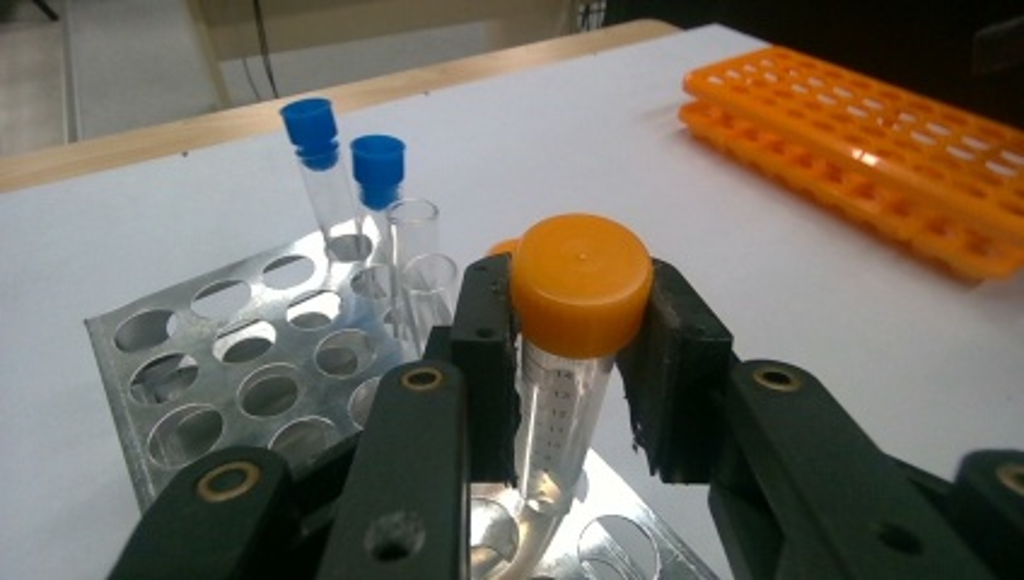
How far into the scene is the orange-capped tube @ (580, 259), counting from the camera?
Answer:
9 cm.
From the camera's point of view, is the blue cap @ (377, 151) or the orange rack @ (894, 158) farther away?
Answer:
The orange rack.
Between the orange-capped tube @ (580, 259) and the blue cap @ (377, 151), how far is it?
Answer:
9 cm.
